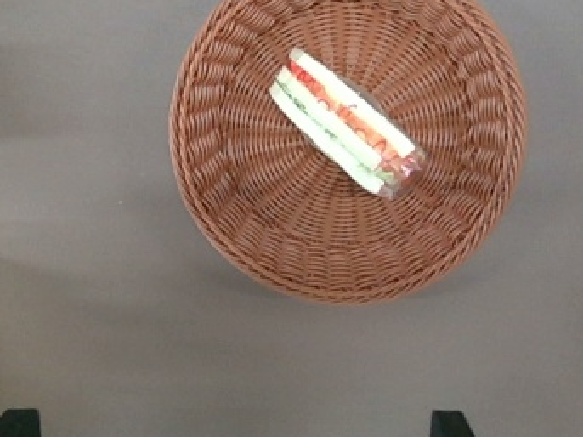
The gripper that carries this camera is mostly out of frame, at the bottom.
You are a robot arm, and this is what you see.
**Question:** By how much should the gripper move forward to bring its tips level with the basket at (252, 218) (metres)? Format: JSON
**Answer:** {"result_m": 0.442}

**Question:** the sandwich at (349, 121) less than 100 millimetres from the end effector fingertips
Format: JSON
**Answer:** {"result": false}

